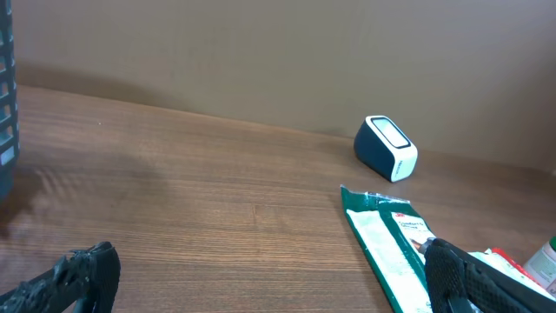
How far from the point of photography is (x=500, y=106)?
0.70 m

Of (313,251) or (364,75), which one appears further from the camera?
(364,75)

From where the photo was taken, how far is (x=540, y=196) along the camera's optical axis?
26.24 inches

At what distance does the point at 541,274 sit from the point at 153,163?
0.55 metres

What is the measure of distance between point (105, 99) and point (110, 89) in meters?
0.02

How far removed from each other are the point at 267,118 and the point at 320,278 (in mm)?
398

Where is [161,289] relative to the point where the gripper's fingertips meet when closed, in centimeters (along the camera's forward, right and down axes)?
(15.9, -10.6, 8.6)

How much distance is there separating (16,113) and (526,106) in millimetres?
1008

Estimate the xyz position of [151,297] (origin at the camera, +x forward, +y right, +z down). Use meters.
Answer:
(0.245, -0.112, 0.123)

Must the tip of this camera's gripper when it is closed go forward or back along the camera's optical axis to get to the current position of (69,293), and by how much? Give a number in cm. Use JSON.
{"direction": "back", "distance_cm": 2.4}

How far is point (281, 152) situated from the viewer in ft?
1.76

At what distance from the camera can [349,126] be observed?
0.67 m

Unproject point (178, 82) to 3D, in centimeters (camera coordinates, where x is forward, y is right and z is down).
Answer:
(56.3, -20.1, -15.0)

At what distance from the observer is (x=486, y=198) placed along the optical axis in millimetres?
582

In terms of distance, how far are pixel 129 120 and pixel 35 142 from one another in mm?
141

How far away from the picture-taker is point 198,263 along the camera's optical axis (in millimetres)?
285

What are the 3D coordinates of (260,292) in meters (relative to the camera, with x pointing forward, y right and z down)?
(0.276, -0.018, 0.133)

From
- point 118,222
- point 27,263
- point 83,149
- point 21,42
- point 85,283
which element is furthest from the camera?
point 21,42

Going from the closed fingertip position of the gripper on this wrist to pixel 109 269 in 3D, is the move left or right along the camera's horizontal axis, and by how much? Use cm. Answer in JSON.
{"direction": "left", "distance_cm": 5.2}

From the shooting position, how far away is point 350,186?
490 mm

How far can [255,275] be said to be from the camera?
291mm

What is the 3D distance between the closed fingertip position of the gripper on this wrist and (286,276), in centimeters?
22.3

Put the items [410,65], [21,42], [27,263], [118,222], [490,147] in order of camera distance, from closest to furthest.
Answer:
[27,263]
[118,222]
[21,42]
[410,65]
[490,147]

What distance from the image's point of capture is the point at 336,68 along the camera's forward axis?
0.59 metres

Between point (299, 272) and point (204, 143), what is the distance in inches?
11.23

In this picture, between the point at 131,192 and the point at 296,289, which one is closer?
the point at 296,289

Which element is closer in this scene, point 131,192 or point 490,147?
point 131,192
